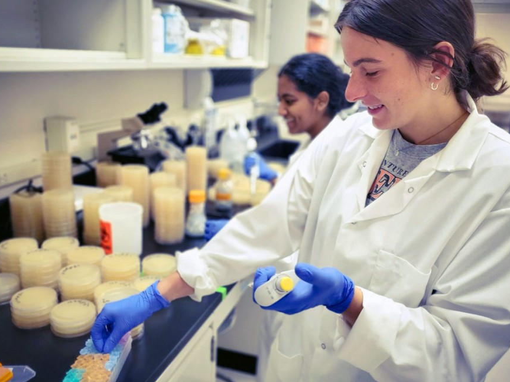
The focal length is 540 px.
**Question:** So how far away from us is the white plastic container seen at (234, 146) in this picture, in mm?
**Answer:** Approx. 2314 millimeters.

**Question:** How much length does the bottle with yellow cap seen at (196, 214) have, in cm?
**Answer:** Approx. 13.2 centimeters.

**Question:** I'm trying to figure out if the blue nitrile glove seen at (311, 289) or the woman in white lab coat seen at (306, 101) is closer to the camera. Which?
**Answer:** The blue nitrile glove.

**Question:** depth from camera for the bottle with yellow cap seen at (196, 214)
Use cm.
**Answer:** Approx. 153.6 centimeters.

